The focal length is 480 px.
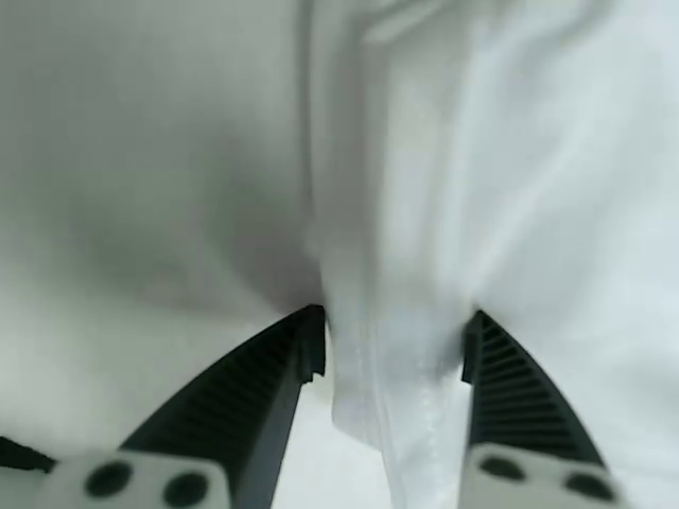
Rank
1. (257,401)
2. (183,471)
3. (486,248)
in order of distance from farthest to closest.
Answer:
(486,248), (257,401), (183,471)

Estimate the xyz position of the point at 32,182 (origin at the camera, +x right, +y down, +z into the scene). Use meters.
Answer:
(-0.072, -0.016, 0.108)

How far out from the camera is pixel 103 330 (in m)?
0.125

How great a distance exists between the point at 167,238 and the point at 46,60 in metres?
0.043

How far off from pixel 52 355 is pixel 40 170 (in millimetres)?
51

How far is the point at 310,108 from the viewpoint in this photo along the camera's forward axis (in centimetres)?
10.4

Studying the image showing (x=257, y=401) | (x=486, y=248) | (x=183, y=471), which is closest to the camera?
(x=183, y=471)

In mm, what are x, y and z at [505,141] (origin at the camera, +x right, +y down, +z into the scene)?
(36, -26, 110)

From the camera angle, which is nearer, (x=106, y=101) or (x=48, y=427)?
(x=106, y=101)

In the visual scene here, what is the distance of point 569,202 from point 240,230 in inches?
3.16

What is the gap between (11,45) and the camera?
0.314 feet

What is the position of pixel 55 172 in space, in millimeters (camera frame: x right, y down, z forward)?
(-66, -18, 107)

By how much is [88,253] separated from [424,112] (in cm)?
8.6

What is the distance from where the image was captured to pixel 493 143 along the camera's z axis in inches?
4.35

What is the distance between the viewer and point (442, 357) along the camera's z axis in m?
0.131

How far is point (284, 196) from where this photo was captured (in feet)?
0.368

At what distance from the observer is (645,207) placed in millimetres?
116

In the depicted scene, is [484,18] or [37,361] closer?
[484,18]

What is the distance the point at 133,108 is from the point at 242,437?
0.070 meters

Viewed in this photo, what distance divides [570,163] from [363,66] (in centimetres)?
5.4

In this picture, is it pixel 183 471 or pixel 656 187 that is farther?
pixel 656 187

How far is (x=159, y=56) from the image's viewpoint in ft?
0.316

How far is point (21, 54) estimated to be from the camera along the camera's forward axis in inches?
3.79
